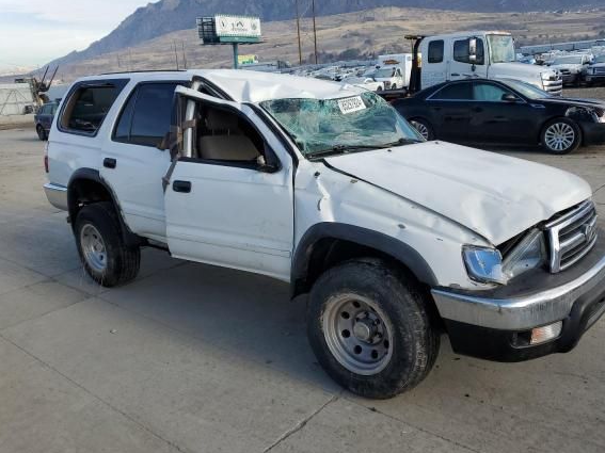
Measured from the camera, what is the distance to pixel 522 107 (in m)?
10.9

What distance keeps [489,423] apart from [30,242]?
6167 mm

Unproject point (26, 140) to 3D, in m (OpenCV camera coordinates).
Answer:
(-10.83, -3.38, 22.68)

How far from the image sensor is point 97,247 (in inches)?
213

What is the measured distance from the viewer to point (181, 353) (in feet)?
13.2

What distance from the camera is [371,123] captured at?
427 cm

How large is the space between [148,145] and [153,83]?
1.72 ft

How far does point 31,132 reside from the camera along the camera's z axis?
26.6 metres

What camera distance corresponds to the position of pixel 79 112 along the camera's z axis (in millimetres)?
5518

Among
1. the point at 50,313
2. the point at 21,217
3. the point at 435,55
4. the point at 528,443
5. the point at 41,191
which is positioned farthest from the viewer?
the point at 435,55

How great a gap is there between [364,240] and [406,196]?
325mm

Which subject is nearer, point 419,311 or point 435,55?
point 419,311

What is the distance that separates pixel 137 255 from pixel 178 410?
7.44 ft

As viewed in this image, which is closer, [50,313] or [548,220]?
[548,220]

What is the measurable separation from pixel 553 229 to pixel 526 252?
0.19 m

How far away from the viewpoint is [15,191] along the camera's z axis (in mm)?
11007

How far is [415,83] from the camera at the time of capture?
51.6 feet

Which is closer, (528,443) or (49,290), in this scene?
(528,443)

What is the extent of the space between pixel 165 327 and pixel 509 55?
14027mm

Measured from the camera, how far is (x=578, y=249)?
3225 mm

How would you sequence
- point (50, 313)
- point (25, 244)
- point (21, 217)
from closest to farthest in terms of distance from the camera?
point (50, 313) → point (25, 244) → point (21, 217)

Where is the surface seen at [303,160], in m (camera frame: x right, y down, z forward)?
(0.01, -0.40, 3.51)

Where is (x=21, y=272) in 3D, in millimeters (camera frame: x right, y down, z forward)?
(-2963, 485, 6095)
